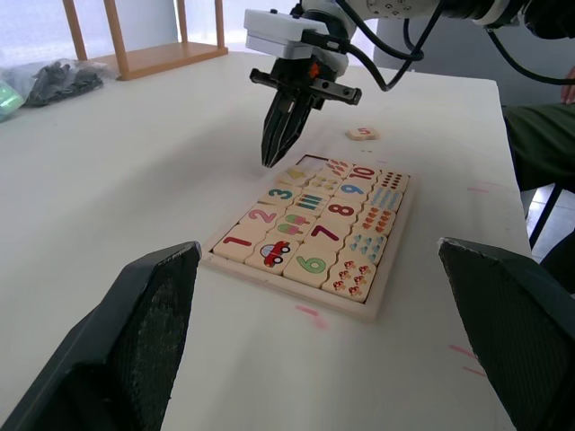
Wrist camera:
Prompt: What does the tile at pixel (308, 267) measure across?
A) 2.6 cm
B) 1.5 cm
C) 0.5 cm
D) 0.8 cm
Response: A)

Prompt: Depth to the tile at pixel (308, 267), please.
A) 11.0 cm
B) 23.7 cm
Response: B)

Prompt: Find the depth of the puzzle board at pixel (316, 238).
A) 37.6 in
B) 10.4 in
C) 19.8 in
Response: B)

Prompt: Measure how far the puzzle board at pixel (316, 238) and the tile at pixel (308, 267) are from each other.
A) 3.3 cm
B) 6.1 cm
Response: A)

